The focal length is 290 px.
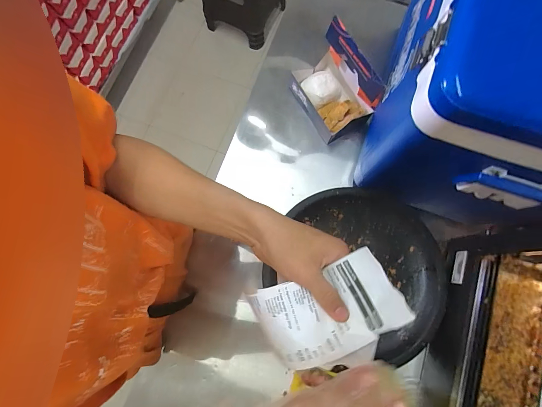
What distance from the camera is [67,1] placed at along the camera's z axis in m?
1.076

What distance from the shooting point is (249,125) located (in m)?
0.642

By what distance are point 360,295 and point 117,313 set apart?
10.34 inches

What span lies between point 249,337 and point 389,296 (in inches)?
20.83

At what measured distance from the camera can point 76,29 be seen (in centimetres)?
114.2

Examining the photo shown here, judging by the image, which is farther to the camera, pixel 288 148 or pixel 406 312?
pixel 288 148

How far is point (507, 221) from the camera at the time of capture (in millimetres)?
548

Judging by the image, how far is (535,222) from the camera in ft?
1.705

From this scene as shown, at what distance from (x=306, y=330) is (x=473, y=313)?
37.4 cm

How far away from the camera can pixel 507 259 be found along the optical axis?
0.478 meters

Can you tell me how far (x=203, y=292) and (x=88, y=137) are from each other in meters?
0.596

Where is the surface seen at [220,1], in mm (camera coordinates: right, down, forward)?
(-253, -1009, 1422)

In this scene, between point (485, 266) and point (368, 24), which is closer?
point (485, 266)

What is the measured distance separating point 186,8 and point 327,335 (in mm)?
1882

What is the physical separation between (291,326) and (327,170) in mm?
445

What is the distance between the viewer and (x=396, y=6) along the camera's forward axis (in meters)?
1.512

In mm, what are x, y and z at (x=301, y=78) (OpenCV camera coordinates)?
(71, -291, 666)

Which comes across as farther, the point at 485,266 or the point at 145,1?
the point at 145,1

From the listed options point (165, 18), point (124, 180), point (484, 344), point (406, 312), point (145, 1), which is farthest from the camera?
point (165, 18)

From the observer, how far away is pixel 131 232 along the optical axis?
328mm

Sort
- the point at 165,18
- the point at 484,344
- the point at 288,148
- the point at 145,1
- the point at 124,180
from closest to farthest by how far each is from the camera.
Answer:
the point at 124,180
the point at 484,344
the point at 288,148
the point at 145,1
the point at 165,18

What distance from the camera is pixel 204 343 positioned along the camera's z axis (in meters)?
0.693

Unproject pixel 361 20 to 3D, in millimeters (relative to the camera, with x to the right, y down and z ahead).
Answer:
(526, -1059, 1670)
